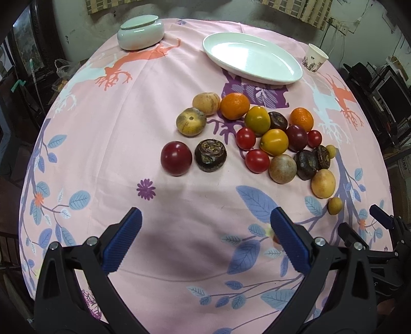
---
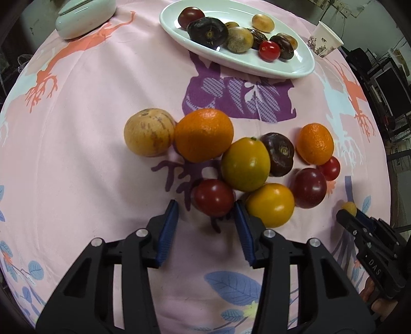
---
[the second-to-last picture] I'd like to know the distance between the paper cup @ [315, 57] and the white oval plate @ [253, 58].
7.6 in

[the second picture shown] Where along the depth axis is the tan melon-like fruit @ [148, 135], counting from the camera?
4.0 in

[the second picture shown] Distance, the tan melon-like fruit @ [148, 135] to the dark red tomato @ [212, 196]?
2.4 in

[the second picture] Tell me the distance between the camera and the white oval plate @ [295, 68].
7.2 in

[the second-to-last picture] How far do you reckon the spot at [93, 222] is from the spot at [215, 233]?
6.3 in

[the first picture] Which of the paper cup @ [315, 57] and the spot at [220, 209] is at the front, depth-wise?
the spot at [220, 209]

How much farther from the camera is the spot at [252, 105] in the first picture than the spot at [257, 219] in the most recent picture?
6.5 in

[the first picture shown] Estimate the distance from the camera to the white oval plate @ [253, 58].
12.9 in

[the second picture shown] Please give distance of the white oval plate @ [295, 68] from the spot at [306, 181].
7.1 in

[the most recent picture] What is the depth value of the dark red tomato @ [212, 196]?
4.3 in

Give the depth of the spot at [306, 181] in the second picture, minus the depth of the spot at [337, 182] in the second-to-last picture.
-3.7 in

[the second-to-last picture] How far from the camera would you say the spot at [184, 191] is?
7.5 in

